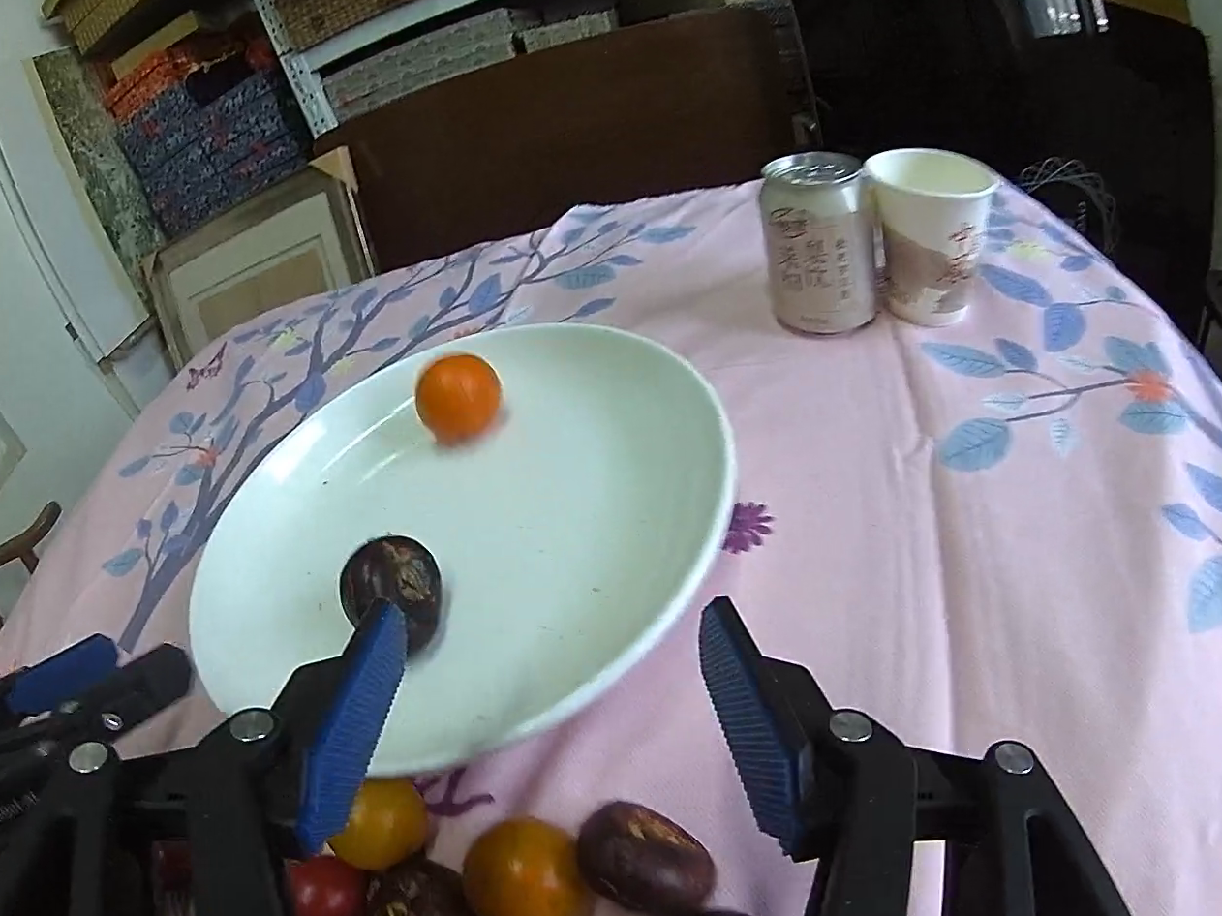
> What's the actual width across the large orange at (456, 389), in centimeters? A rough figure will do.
I'd estimate 5 centimeters.
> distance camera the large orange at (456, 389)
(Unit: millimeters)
Estimated at 301 millimeters.
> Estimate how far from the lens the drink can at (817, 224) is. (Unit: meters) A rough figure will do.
Approximately 0.26 meters.
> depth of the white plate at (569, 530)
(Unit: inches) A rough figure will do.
It's 10 inches away.
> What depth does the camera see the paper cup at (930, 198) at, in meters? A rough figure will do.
0.23 meters from the camera.
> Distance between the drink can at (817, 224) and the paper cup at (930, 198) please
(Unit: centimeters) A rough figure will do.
The distance is about 6 centimeters.
